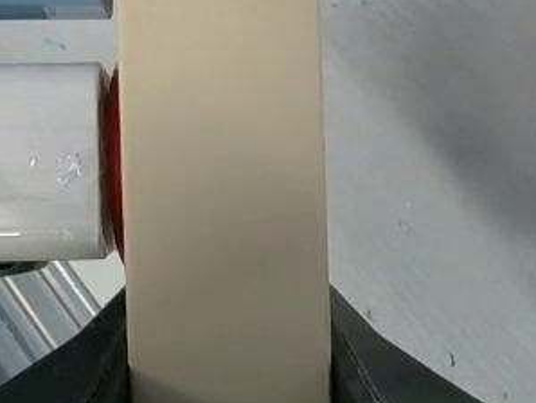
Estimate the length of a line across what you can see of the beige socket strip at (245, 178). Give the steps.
Physical span ≈ 2.7 cm
Edge pixels: (123, 182), (322, 176)
Apparent span = √((322 − 123)² + (182 − 176)²) = 199 px
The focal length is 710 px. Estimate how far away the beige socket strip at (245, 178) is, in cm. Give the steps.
Distance from the camera = focal length × physical span / apparent span = 710 × 2.7 / 199 = 9.6 cm
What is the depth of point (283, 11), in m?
0.095
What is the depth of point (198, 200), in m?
0.096
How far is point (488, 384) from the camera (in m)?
0.226
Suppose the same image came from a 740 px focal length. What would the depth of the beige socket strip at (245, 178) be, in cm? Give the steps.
Distance from the camera = focal length × physical span / apparent span = 740 × 2.7 / 199 = 10.0 cm
